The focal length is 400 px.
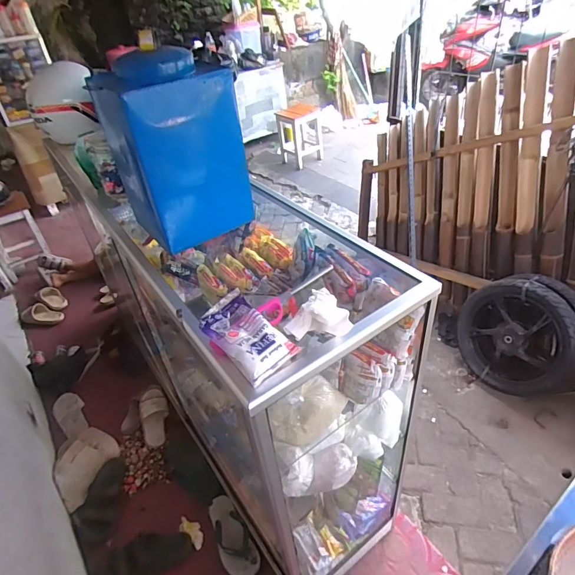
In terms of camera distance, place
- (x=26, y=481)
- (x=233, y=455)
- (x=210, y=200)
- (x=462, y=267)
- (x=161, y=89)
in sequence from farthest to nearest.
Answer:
(x=462, y=267)
(x=233, y=455)
(x=26, y=481)
(x=210, y=200)
(x=161, y=89)

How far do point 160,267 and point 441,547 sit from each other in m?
1.201

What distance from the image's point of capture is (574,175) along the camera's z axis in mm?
1432

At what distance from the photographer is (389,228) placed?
2.163 metres

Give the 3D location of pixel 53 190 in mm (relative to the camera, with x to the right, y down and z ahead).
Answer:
(-1457, -603, 2502)

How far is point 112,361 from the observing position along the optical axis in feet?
5.837

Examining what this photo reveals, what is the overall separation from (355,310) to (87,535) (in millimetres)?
1111

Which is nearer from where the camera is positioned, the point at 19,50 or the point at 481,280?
the point at 481,280

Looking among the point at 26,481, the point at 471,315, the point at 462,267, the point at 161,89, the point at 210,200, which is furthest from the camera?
the point at 462,267

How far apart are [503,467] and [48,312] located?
205.1 cm

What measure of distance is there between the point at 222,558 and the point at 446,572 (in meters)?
0.638

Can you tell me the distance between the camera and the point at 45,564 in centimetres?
95.1

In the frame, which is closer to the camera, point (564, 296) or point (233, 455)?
point (233, 455)

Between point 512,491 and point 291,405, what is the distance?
1143 mm

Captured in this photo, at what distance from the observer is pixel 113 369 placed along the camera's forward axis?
5.768 feet

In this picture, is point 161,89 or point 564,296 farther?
point 564,296

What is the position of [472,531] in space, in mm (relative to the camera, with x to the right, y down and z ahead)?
(590, 778, 1281)

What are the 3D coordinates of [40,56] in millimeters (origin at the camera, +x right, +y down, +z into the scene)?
(-1328, -1240, 2162)

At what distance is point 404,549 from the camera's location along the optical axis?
1170 mm

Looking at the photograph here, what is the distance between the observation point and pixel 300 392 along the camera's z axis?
0.658 meters

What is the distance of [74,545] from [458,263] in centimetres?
180.7

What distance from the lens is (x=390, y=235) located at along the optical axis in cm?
215.8

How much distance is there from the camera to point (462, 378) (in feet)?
5.587
